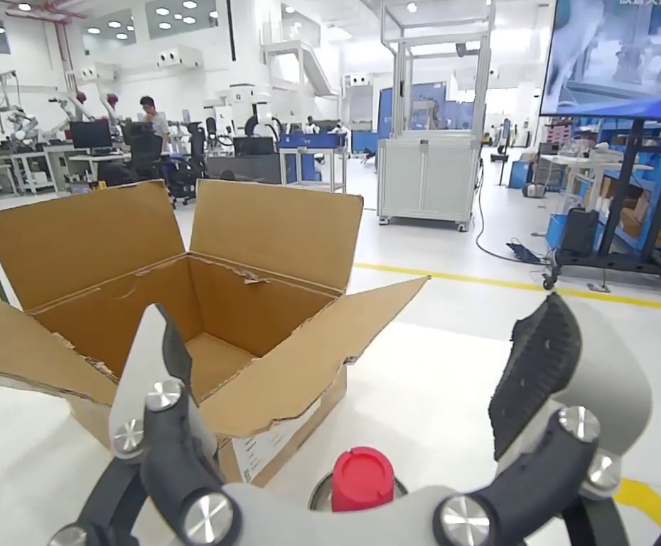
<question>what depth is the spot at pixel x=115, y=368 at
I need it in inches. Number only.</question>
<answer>19.9</answer>
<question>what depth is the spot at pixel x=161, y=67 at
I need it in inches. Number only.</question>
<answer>239.7</answer>
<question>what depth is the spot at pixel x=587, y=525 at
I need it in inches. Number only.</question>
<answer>2.5</answer>
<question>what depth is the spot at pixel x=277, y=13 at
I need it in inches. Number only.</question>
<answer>224.2</answer>
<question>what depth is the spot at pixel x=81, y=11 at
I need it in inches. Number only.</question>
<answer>238.1</answer>
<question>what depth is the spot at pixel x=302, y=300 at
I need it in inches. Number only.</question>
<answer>17.7</answer>
